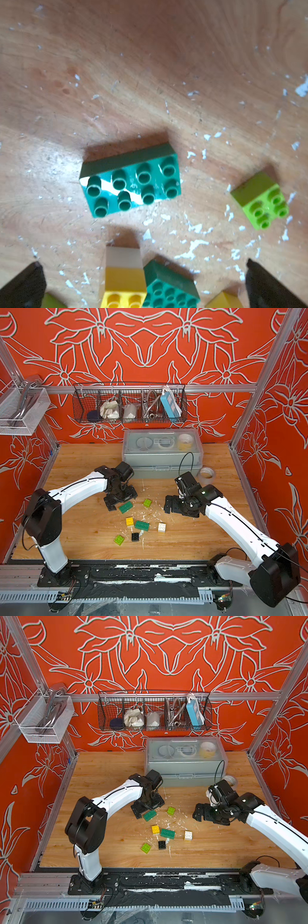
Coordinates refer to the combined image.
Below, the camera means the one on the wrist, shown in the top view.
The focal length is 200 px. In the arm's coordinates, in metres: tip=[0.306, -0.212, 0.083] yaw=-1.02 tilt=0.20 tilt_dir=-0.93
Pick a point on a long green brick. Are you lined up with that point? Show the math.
Long green brick: at (129, 183)
Where the gripper would land: (128, 208)
Offset right in the image ≈ 0.002 m
Offset up in the image ≈ 0.016 m
Image right, in the arm's axes = (cos(yaw), sin(yaw)) = (cos(-1.02), sin(-1.02)) = (0.523, -0.852)
Image up, in the arm's axes = (-sin(yaw), cos(yaw)) = (0.852, 0.523)
Move = offset right · image right + offset up · image up = 0.002 · (0.523, -0.852) + 0.016 · (0.852, 0.523) = (0.015, 0.007) m
New position = tip + move = (0.306, -0.212) + (0.015, 0.007) = (0.321, -0.205) m
Length of the move = √(0.015² + 0.007²) = 0.017 m
Lined up (within 0.02 m)? 0.017 < 0.02, so yes
